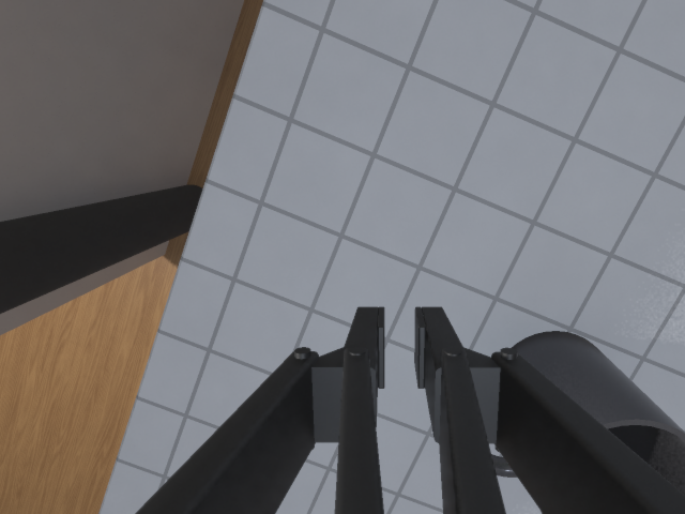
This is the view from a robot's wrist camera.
**Question:** distance from camera to pixel 543,161? A rough figure will do.
**Answer:** 0.29 metres

**Question:** Please report the distance between the lens and pixel 49,46. A rough figure will do.
**Answer:** 0.49 metres

**Question:** Which object has the greater depth, pixel 52,93 or pixel 161,346?
**Answer:** pixel 52,93

